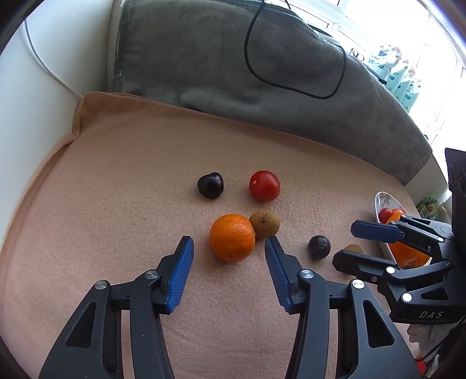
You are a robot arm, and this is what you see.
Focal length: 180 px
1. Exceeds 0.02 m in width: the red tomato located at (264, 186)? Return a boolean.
True
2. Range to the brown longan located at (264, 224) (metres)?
About 0.145 m from the camera.
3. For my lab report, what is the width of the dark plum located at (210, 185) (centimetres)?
Close to 2.5 cm.
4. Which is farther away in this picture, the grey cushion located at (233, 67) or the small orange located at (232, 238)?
The grey cushion is further away.
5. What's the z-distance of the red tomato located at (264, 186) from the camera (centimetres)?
Roughly 17.1 cm.
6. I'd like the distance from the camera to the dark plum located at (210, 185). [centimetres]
16.2 cm.
